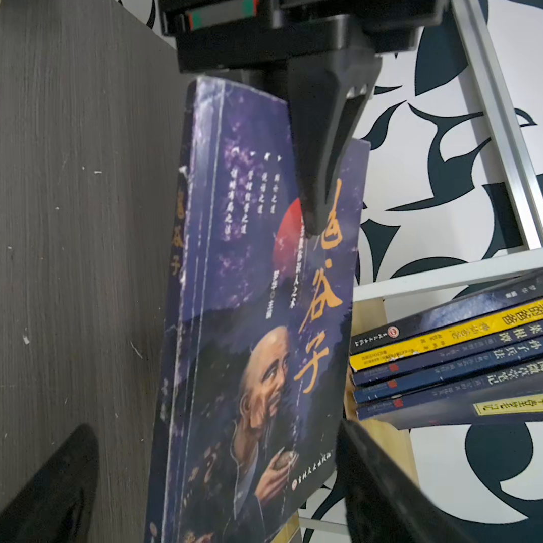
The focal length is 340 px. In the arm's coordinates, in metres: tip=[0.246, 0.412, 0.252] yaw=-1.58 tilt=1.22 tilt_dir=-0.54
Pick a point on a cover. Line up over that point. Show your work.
Cover: pixel (257, 330)
Spot straight below the gripper: (162, 435)
Gap right in the image ≈ 0.036 m
Gap up in the image ≈ 0.036 m
Image right, in the arm's axes = (cos(yaw), sin(yaw)) = (cos(-1.58), sin(-1.58)) = (-0.009, -1.000)
Image up, in the arm's axes = (-sin(yaw), cos(yaw)) = (1.000, -0.009)
Move = gap right * image right + gap up * image up = 0.036 * (-0.009, -1.000) + 0.036 * (1.000, -0.009) = (0.036, -0.036) m
New position = tip + move = (0.246, 0.412) + (0.036, -0.036) = (0.282, 0.376) m
Length of the move = sqrt(0.036^2 + (-0.036)^2) = 0.051 m
Lined up to begin with (within 0.02 m)? 0.051 >= 0.02, so no
